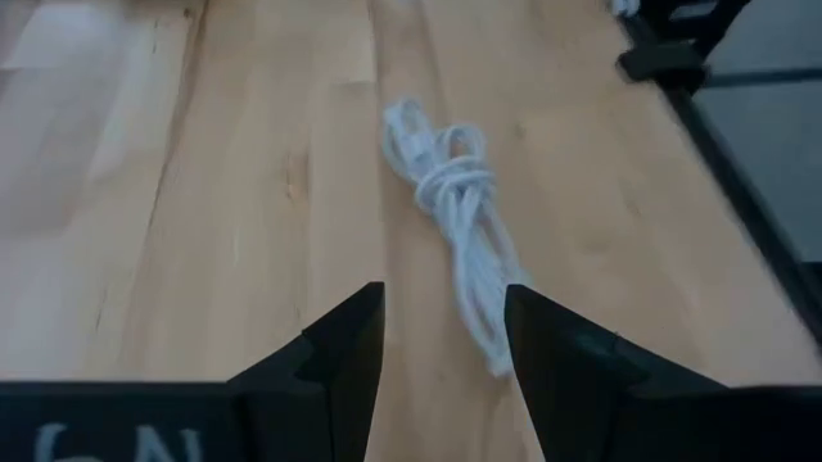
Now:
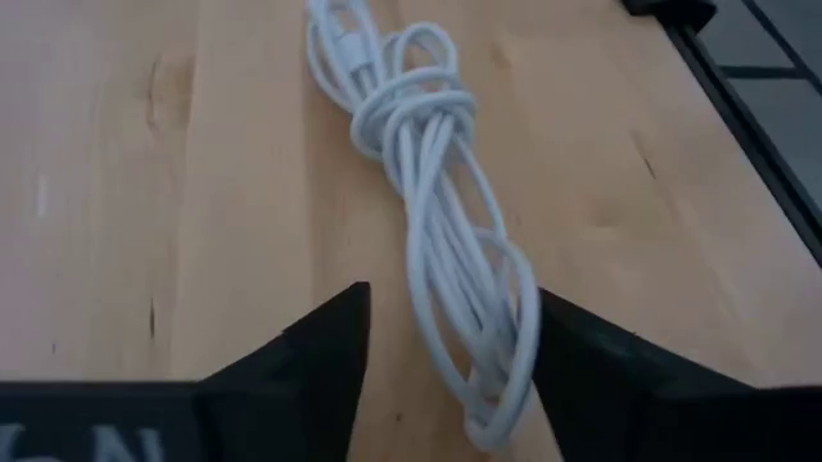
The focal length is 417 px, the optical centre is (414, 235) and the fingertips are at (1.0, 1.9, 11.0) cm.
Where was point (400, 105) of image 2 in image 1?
[447, 180]
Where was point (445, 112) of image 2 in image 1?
[477, 183]
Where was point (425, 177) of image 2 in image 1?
[464, 226]
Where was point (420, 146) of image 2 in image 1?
[461, 206]
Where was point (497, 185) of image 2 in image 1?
[514, 229]
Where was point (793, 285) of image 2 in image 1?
[748, 294]
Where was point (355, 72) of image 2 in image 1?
[417, 158]
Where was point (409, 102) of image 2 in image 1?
[453, 177]
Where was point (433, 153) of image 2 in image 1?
[469, 211]
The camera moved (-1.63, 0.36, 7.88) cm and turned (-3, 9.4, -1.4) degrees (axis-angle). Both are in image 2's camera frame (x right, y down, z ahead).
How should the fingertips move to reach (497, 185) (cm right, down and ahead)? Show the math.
Match in image 1: (514, 229)
Lens distortion: small
Corrected for the turn = (514, 229) rotated by (3, -9.4, 1.4) degrees = (444, 209)
Disparity in x = 444 - 497 = -53 px
Pixels from centre = 444 - 414 = 30 px
Depth = (focal length * move right - pixels from centre * move ahead) / disparity = (417 * (-1.63) - 30 * 7.88) / (-53) = (-679.71 - 236.4) / (-53) = -916.11 / (-53) = 17.3 cm
Right of the camera = (x - centre x) * depth / focal length = (497 - 414) * 17.3 / 417 = 3.4 cm
Down from the camera = (y - centre y) * depth / focal length = (185 - 235) * 17.3 / 417 = -2.1 cm
From the fingertips = (right, down, depth) - fingertips = (3.4, -2.1, 17.3) - (1.0, 1.9, 11.0) = (2.4, -4.0, 6.3) cm
Would closing now pinch that exact spot? no
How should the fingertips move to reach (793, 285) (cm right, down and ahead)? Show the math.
Match in image 1: (748, 294)
Lens distortion: small
Corrected for the turn = (748, 294) rotated by (3, -9.4, 1.4) degrees = (645, 273)
Disparity in x = 645 - 793 = -148 px
Pixels from centre = 645 - 414 = 231 px
Depth = (focal length * move right - pixels from centre * move ahead) / disparity = (417 * (-1.63) - 231 * 7.88) / (-148) = (-679.71 - 1820.28) / (-148) = -2499.99 / (-148) = 16.9 cm
Right of the camera: about 15.6 cm
Down from the camera: about 2.1 cm
From the fingertips = (right, down, depth) - fingertips = (15.6, 2.1, 16.9) - (1.0, 1.9, 11.0) = (14.6, 0.2, 5.9) cm
Would closing now pinch that exact spot? no
